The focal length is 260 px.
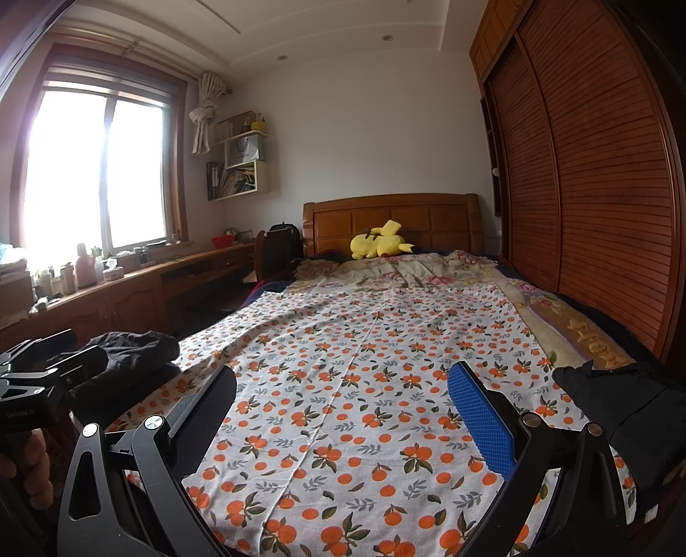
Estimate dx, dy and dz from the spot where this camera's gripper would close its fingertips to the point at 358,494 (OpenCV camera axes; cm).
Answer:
(1.9, 23.4, 14.6)

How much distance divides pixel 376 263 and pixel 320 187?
0.93m

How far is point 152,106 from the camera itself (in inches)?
53.87

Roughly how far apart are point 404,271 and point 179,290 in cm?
141.1

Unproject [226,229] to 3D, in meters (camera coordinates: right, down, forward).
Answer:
(-1.173, -0.618, 2.405)

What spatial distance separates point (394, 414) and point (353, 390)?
11.6 cm

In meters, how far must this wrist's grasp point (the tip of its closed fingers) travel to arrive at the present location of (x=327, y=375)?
0.49

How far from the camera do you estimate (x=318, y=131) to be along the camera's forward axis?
2.03 m

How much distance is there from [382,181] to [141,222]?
1.98 meters

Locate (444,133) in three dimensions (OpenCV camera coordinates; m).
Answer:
(0.844, -1.325, 1.810)

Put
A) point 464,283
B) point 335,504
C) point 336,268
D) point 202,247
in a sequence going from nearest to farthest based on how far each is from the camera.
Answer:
point 335,504
point 464,283
point 336,268
point 202,247

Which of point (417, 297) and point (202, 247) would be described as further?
point (202, 247)

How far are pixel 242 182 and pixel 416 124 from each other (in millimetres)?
1606

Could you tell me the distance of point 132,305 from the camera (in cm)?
103.9

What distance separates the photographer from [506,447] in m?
0.06

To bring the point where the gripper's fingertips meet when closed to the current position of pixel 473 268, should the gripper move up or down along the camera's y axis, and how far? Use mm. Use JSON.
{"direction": "up", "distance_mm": 179}

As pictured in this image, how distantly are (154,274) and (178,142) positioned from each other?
4.265 feet

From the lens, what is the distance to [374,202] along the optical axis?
2.04 meters

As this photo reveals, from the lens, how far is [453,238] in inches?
75.03

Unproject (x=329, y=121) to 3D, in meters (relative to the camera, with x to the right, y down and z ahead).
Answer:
(-0.127, -1.512, 1.989)

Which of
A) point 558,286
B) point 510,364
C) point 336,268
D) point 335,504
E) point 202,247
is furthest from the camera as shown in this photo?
point 202,247

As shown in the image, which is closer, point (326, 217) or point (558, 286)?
point (558, 286)

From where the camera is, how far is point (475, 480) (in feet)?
0.84

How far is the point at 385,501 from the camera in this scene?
258 millimetres

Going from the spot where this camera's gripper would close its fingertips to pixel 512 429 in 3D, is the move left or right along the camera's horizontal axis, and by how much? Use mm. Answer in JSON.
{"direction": "right", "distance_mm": 51}

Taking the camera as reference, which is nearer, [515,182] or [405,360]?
[405,360]

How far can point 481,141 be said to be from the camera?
1.74 meters
